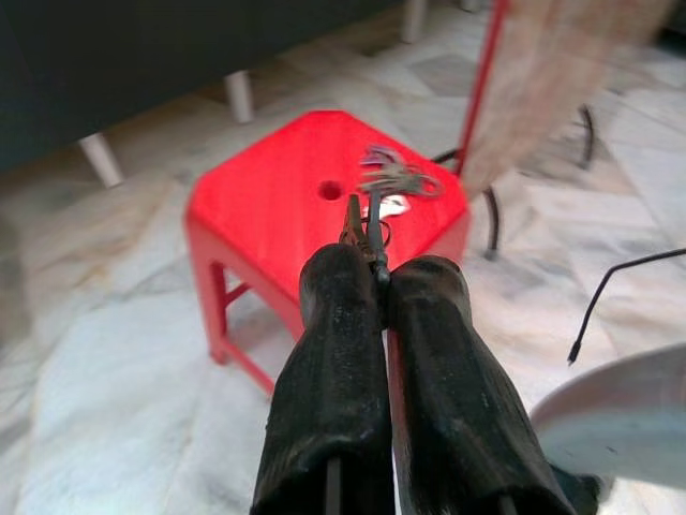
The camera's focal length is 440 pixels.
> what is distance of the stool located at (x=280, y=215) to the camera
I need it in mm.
491 mm
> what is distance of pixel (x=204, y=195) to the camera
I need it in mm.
506 mm
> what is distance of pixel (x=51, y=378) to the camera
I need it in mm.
813 mm
